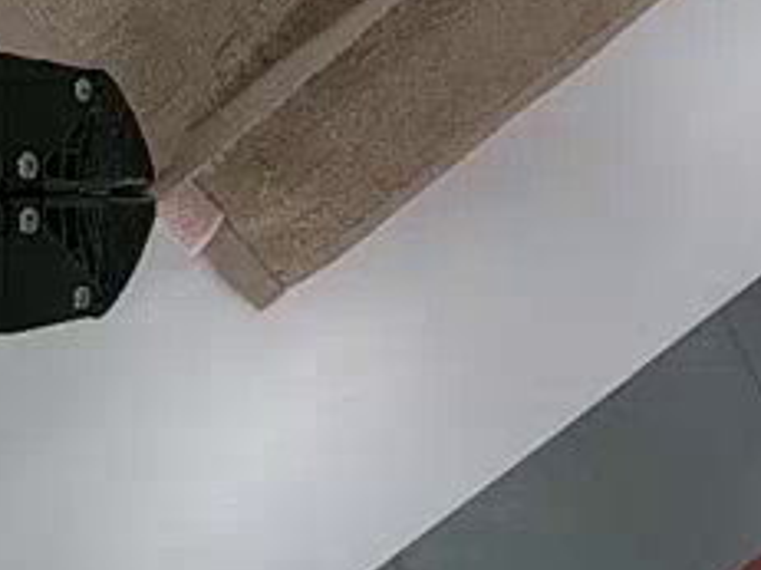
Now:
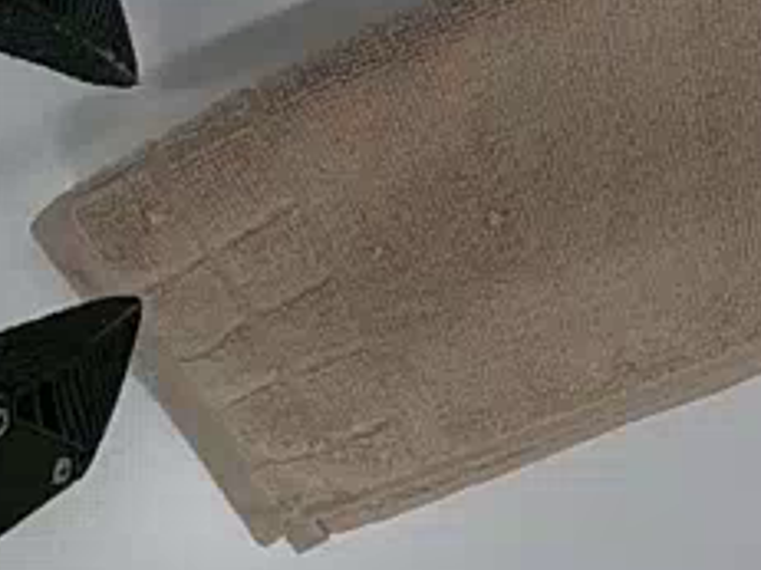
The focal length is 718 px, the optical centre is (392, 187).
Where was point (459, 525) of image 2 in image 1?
[403, 262]
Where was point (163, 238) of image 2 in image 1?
[65, 15]
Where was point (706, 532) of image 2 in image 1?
[613, 218]
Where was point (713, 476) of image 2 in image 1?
[604, 162]
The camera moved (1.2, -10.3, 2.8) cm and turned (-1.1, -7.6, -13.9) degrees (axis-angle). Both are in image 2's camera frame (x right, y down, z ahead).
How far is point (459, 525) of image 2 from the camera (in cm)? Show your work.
In image 1: (403, 262)
Lens distortion: small
Without the rotation = (403, 262) rotated by (1.1, 7.6, 13.9) degrees = (481, 261)
Shift in y = 261 − 525 = -264 px
Pixels from centre = 261 − 187 = 74 px
Depth = (focal length × move down − pixels from centre × move ahead) / shift = (718 × (-10.3) − 74 × 2.8) / (-264) = (-7395.4 − 207.2) / (-264) = -7602.6 / (-264) = 28.8 cm
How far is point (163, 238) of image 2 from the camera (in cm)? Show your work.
In image 1: (65, 15)
Lens distortion: small
Without the rotation = (65, 15) rotated by (1.1, 7.6, 13.9) degrees = (221, -51)
Shift in y = -51 − 238 = -289 px
Pixels from centre = -51 − 187 = -238 px
Depth = (focal length × move down − pixels from centre × move ahead) / shift = (718 × (-10.3) − (-238) × 2.8) / (-289) = (-7395.4 − (-666.4)) / (-289) = -6729 / (-289) = 23.3 cm
